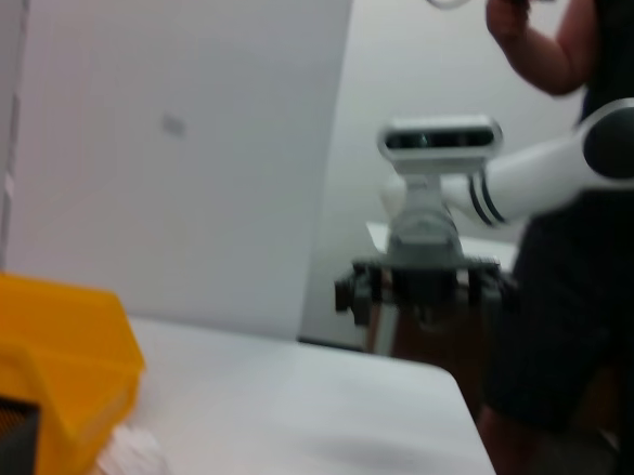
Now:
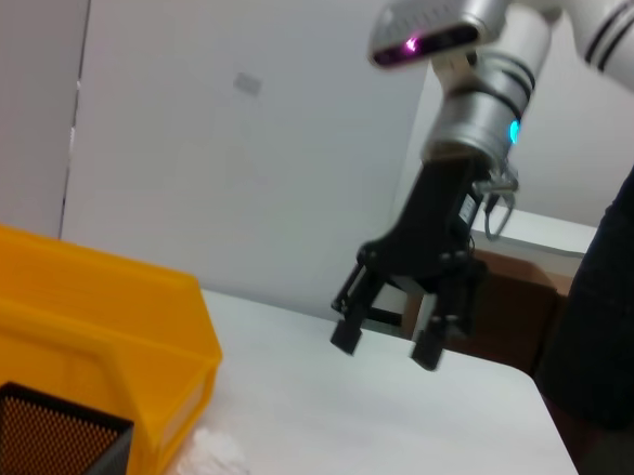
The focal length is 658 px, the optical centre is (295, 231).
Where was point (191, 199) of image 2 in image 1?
[124, 233]
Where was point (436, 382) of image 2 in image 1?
[360, 385]
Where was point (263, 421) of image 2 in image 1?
[190, 426]
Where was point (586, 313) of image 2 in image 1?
[517, 322]
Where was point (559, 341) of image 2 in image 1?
[496, 352]
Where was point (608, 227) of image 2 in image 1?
[531, 243]
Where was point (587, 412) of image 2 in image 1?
[527, 418]
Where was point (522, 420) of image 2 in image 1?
[439, 412]
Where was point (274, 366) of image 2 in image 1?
[205, 379]
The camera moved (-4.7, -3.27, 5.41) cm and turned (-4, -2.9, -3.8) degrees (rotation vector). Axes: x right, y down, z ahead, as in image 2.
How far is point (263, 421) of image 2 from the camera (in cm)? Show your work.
Same point in image 1: (190, 426)
Lens distortion: small
Corrected for the turn = (190, 426) rotated by (4, 2.9, 3.8) degrees = (215, 370)
Disparity in y = 370 - 421 = -51 px
Pixels from centre = 370 - 231 = 139 px
Depth = (focal length * move down - pixels from centre * move ahead) / disparity = (658 * (-3.27) - 139 * 5.41) / (-51) = (-2151.66 - 751.99) / (-51) = -2903.65 / (-51) = 56.9 cm
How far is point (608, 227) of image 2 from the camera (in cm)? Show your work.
Same point in image 1: (531, 243)
Lens distortion: small
Corrected for the turn = (531, 243) rotated by (4, 2.9, 3.8) degrees = (570, 214)
Disparity in x = 570 - 608 = -38 px
Pixels from centre = 570 - 295 = 275 px
Depth = (focal length * move right - pixels from centre * move ahead) / disparity = (658 * (-4.7) - 275 * 5.41) / (-38) = (-3092.6 - 1487.75) / (-38) = -4580.35 / (-38) = 120.5 cm
